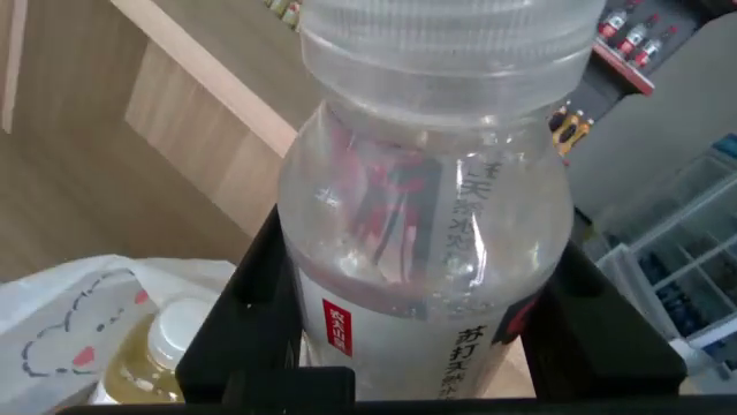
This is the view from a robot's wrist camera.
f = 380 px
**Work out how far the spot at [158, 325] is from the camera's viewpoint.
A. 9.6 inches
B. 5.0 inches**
A

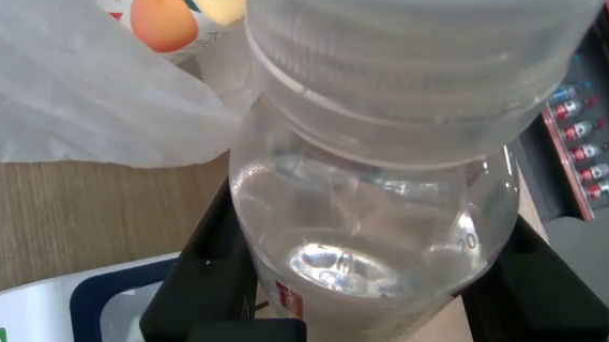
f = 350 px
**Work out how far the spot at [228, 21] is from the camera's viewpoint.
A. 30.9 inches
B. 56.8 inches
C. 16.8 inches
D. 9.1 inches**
D

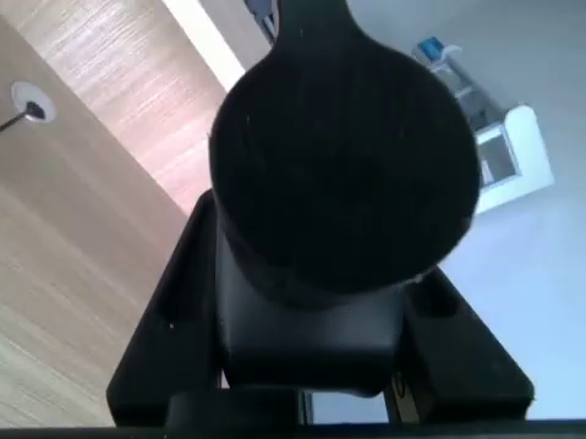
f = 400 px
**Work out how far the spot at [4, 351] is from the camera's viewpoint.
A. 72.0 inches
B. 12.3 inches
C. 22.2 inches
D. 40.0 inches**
B

